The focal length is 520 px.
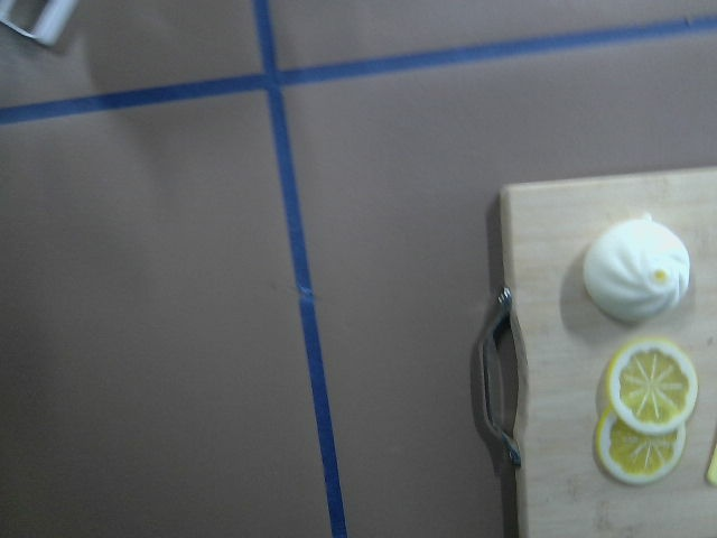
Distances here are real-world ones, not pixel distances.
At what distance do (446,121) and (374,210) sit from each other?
0.076 meters

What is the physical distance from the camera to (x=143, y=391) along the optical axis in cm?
35.2

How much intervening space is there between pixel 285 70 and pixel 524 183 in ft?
0.579

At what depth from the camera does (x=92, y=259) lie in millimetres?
347

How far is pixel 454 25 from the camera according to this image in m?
0.345

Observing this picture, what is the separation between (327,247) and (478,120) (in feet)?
0.433

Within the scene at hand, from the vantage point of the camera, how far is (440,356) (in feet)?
1.168

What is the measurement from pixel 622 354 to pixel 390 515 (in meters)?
0.190

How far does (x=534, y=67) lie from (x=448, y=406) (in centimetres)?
23.5

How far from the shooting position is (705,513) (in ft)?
1.148

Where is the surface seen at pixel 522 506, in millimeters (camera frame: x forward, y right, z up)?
(350, 110, -157)

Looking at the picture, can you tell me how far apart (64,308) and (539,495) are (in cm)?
34.1

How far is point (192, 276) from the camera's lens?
349mm

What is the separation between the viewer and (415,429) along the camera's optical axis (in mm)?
358

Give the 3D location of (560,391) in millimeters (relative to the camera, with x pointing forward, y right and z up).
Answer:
(344, 133, -79)

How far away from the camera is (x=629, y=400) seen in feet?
1.118

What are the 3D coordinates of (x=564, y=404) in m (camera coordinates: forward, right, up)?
(0.345, 0.136, -0.087)

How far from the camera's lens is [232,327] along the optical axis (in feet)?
1.153
